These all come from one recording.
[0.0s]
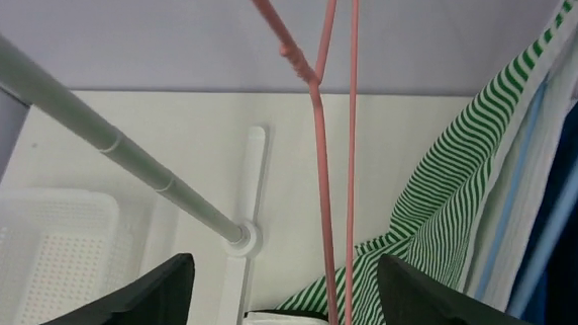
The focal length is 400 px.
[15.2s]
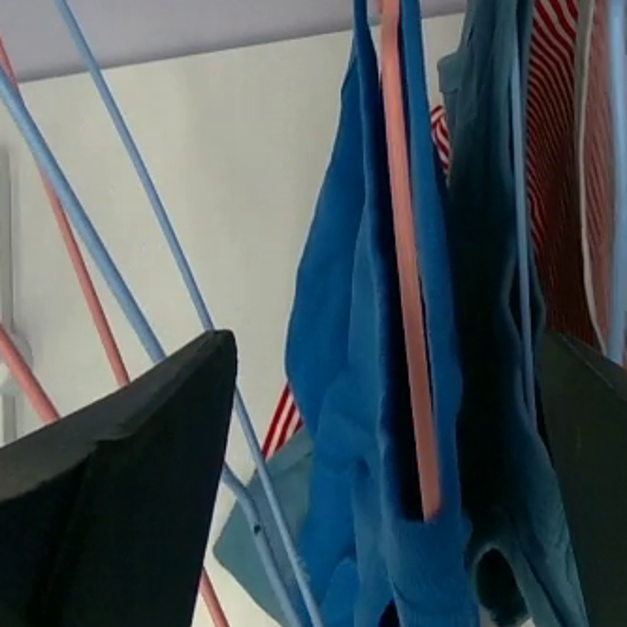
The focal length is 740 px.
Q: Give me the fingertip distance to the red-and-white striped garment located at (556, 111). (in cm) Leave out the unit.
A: 24.5
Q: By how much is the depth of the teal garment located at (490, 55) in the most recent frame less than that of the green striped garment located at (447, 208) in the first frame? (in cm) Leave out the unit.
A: 5.2
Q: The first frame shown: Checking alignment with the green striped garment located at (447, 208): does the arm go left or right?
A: right
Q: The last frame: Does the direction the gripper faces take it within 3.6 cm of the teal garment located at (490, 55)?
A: No
